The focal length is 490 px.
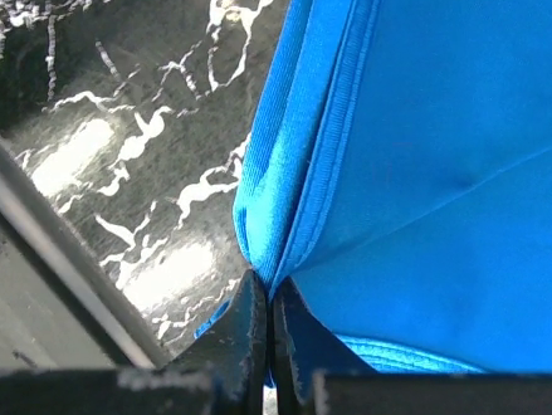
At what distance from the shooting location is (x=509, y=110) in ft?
0.507

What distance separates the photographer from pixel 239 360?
0.081 metres

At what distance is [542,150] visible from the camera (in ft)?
0.519

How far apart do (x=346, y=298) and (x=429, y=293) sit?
31 millimetres

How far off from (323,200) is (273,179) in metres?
0.016

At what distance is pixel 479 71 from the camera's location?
15.1 cm

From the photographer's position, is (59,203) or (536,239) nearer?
(536,239)

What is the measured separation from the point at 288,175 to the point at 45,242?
18.6cm

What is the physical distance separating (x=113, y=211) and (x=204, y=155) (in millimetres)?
61

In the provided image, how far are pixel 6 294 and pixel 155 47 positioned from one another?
0.604 feet

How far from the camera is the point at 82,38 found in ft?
0.670

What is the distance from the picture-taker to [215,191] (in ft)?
0.700

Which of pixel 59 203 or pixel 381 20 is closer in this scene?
pixel 381 20

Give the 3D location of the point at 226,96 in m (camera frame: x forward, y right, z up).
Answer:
(0.193, -0.019, 0.043)

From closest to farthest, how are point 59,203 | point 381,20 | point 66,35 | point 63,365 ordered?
point 381,20, point 66,35, point 59,203, point 63,365

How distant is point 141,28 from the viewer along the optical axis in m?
0.193

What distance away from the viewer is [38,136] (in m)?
0.233

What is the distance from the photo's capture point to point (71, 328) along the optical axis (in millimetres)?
281

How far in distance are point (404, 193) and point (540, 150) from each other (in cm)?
4.5

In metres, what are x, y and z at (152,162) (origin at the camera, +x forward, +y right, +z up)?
(0.218, -0.054, 0.020)

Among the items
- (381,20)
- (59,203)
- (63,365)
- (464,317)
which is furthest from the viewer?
(63,365)

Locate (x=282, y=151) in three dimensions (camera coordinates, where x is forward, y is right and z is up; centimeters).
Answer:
(13.2, 0.2, 1.5)

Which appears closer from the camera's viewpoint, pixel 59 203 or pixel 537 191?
pixel 537 191
